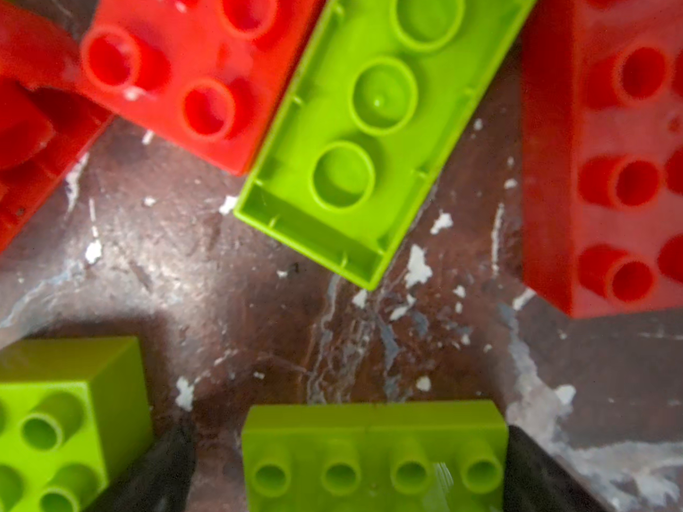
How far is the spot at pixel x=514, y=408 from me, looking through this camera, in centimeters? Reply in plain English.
Relative to the camera, the spot at pixel x=514, y=408 sits at a depth of 9.6 centimeters.
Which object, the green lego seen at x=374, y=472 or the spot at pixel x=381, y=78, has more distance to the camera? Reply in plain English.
Of the green lego seen at x=374, y=472 and the spot at pixel x=381, y=78, the camera is farther from the green lego seen at x=374, y=472.
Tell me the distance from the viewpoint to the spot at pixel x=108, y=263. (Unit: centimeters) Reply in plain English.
The spot at pixel x=108, y=263 is at a depth of 8.7 centimeters.
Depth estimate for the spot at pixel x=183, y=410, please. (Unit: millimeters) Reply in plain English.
Seen from the camera, the spot at pixel x=183, y=410 lies at a depth of 97 millimeters.
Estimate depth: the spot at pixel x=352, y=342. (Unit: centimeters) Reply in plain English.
The depth of the spot at pixel x=352, y=342 is 9.2 centimeters.
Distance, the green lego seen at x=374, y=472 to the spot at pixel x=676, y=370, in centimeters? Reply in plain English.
The 3D distance between the green lego seen at x=374, y=472 and the spot at pixel x=676, y=370 comes to 8.0 centimeters.
